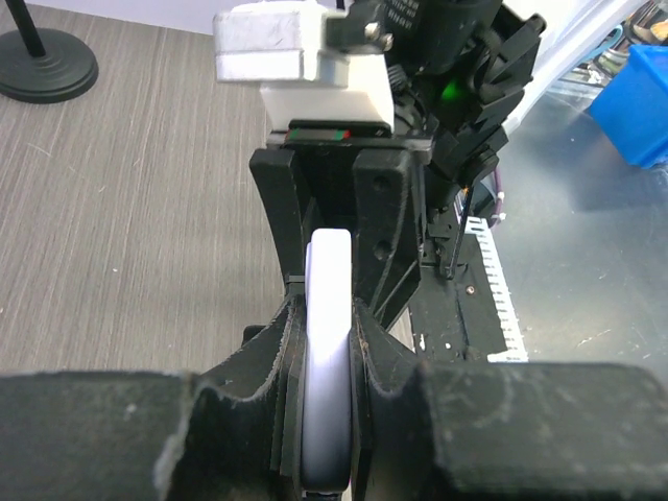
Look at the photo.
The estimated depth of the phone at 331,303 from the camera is 11 cm.
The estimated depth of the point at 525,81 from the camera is 28 cm.
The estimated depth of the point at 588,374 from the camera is 3 cm.
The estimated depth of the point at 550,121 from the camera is 66 cm.
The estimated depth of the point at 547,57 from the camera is 35 cm.
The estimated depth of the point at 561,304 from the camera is 48 cm.
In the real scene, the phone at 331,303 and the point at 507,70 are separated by 23 cm, point to point.
